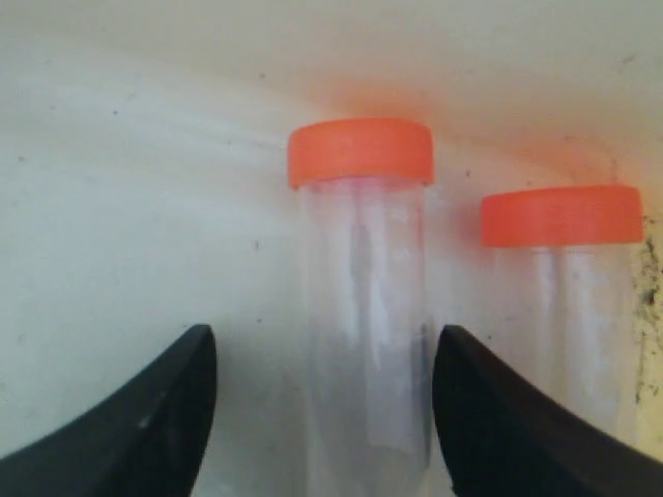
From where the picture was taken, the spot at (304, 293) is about 13 centimeters away.
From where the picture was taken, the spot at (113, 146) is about 13 centimeters away.
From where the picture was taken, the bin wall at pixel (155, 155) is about 13 centimeters away.
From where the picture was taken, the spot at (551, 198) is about 11 centimeters away.
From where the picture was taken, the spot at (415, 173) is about 11 centimeters away.
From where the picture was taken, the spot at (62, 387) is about 12 centimeters away.
